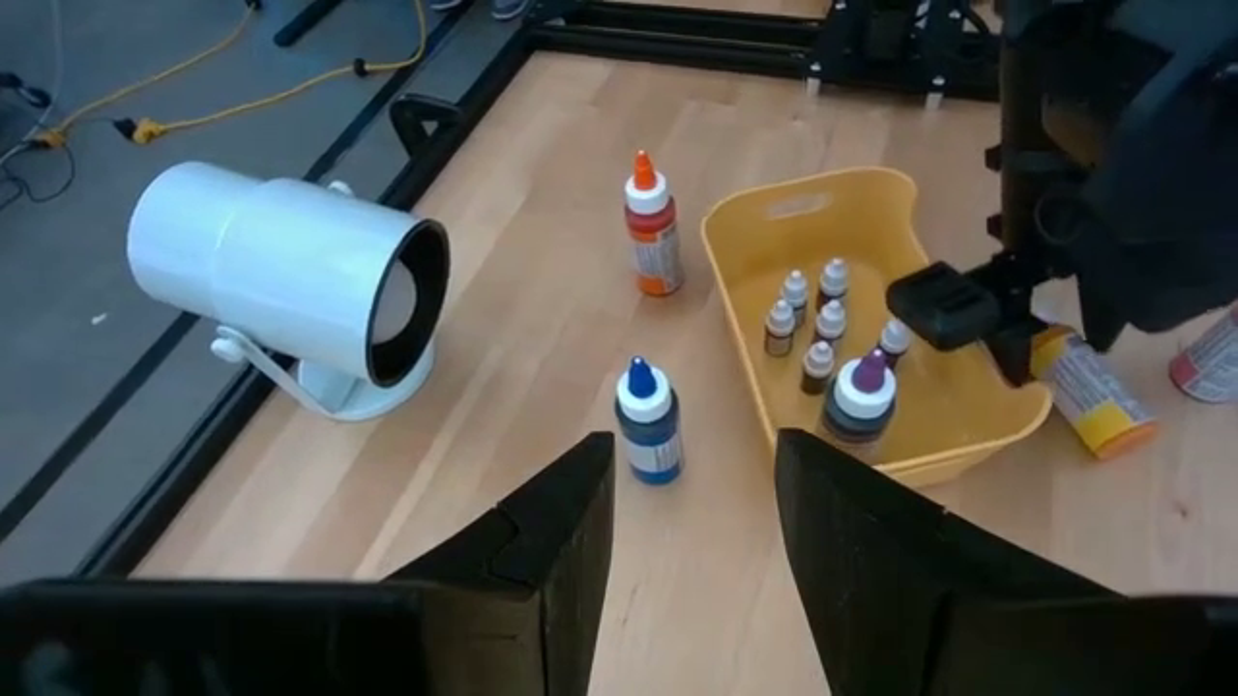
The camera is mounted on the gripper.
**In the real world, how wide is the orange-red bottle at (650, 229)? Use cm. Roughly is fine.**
3

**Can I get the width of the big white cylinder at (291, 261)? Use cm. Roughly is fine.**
11

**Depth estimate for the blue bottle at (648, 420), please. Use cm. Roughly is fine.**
33

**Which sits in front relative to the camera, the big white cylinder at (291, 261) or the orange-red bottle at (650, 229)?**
big white cylinder

